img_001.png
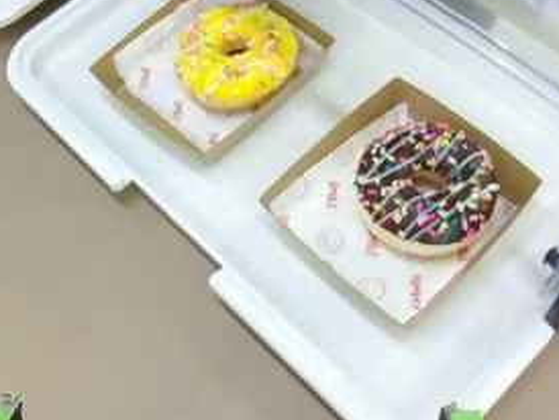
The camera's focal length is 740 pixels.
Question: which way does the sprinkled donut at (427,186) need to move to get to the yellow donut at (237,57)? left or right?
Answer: Left

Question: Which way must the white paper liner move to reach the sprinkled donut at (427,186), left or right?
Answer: Right

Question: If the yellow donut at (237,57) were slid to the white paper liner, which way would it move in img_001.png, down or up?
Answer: Down

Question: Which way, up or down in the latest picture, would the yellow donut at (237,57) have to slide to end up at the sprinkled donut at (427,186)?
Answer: Down

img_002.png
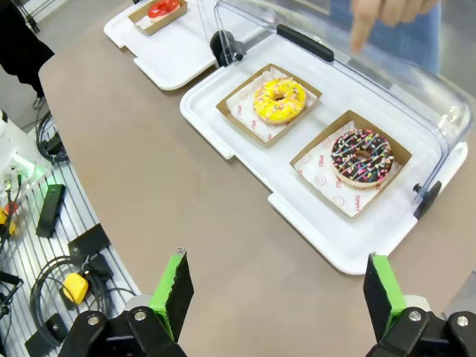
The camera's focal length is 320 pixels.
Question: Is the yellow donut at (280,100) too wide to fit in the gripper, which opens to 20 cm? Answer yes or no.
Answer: No

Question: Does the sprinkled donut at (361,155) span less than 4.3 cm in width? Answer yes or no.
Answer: No

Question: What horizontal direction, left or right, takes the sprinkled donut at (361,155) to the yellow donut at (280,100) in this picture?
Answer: Left

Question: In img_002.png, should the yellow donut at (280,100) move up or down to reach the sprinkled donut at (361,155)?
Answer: Down

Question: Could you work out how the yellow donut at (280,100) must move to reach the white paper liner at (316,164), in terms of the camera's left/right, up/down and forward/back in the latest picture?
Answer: Right by 5.3 cm, down by 11.0 cm, back by 3.9 cm

